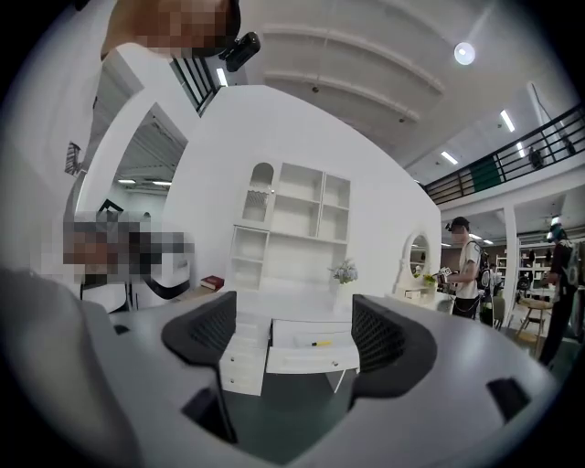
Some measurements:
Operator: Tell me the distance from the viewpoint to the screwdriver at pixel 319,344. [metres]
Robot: 0.63 metres.
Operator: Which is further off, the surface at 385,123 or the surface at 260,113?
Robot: The surface at 385,123.
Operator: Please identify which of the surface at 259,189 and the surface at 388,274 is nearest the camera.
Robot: The surface at 259,189.
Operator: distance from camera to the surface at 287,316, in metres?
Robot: 0.74 metres.
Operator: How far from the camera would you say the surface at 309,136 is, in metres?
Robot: 1.53 metres.
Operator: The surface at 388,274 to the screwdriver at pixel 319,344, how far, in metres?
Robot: 1.28 metres.
